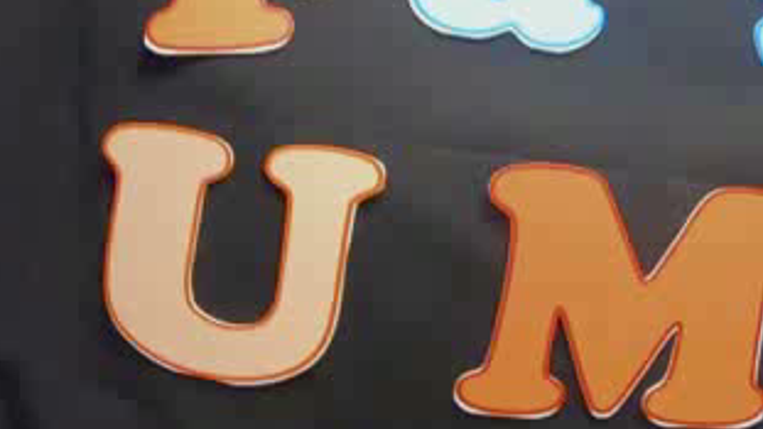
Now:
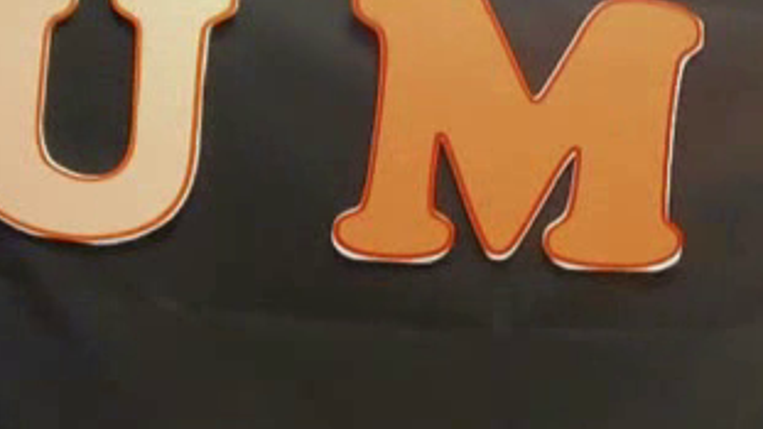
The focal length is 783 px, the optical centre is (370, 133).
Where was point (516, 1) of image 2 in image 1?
[634, 190]
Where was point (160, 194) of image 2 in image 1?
[300, 347]
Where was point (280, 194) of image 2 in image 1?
[410, 353]
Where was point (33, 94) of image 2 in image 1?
[184, 246]
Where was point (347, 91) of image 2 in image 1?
[477, 267]
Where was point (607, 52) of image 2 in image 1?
[713, 237]
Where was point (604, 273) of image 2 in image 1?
out of view
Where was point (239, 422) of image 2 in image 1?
out of view
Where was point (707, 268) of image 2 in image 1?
out of view
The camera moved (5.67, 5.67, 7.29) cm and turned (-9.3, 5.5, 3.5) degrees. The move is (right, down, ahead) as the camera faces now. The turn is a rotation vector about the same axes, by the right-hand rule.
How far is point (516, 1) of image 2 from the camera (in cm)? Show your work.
Match in image 1: (634, 190)
Lens distortion: too large to triangulate
Depth by eye: about 67.7 cm
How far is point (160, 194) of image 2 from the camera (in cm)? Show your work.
Match in image 1: (300, 347)
Lens distortion: too large to triangulate
Depth by eye: about 67.9 cm
